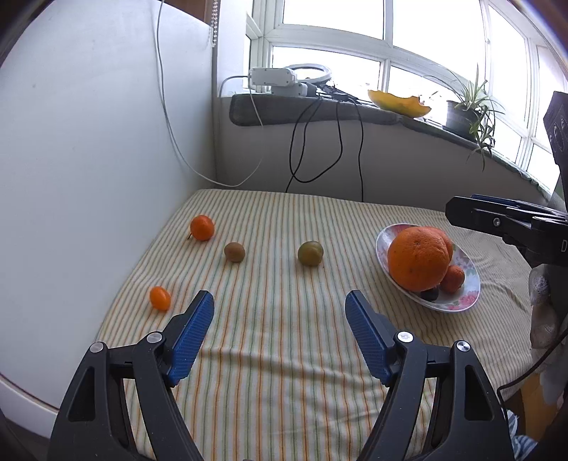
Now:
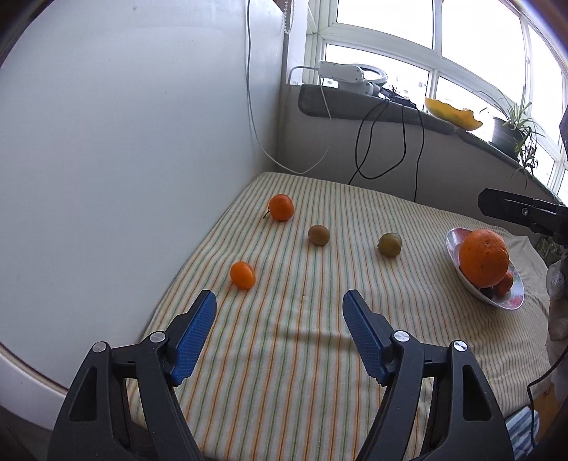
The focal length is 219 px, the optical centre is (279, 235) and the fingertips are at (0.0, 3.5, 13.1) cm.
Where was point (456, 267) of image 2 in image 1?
[385, 271]
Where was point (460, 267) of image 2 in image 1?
[389, 272]
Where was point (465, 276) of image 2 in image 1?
[394, 281]
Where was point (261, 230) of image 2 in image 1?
[184, 252]
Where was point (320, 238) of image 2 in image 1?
[234, 255]
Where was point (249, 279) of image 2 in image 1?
[164, 302]
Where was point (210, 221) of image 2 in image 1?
[140, 248]
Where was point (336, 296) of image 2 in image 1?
[243, 313]
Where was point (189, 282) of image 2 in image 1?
[121, 308]
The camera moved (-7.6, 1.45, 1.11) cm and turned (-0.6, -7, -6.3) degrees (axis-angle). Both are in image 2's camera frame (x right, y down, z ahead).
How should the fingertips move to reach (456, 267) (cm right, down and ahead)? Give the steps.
In image 1: (385, 271)
Lens distortion: too large to triangulate
Depth ~ 20.5 cm
Right of the camera ~ 22.0 cm
Down from the camera ~ 3.9 cm
From the fingertips = (right, down, depth) - fingertips = (22.0, 3.9, 20.5) - (0.0, 3.5, 13.1) = (22.0, 0.4, 7.4) cm
If I closed now, would that point be between the fingertips? no
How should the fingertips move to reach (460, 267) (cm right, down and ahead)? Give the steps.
In image 1: (389, 272)
Lens distortion: too large to triangulate
Depth ~ 19.7 cm
Right of the camera ~ 22.2 cm
Down from the camera ~ 3.9 cm
From the fingertips = (right, down, depth) - fingertips = (22.2, 3.9, 19.7) - (0.0, 3.5, 13.1) = (22.2, 0.4, 6.6) cm
If I closed now, would that point be between the fingertips? no
